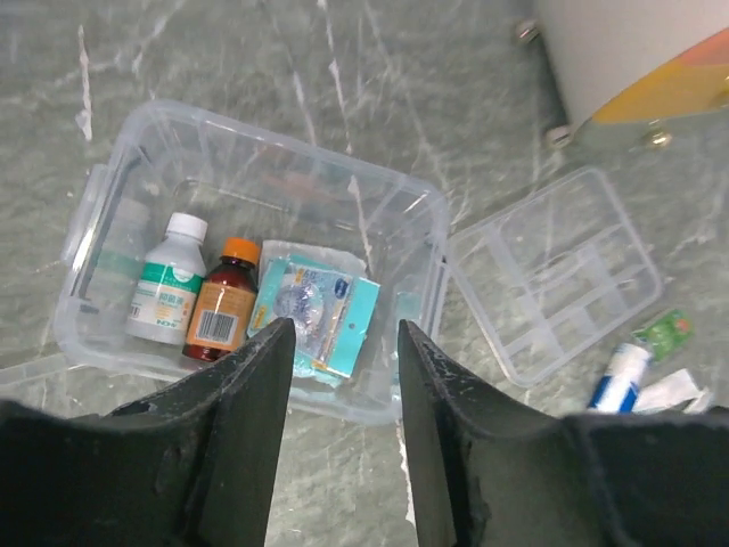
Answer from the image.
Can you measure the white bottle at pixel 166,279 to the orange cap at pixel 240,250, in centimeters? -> 6.0 cm.
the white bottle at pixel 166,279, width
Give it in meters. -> 0.044 m.
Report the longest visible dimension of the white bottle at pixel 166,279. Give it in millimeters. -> 100 mm.
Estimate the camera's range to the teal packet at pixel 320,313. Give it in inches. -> 14.1 in.
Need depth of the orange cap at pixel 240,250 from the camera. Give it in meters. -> 0.358 m.
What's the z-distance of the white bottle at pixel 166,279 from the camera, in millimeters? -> 330 mm.
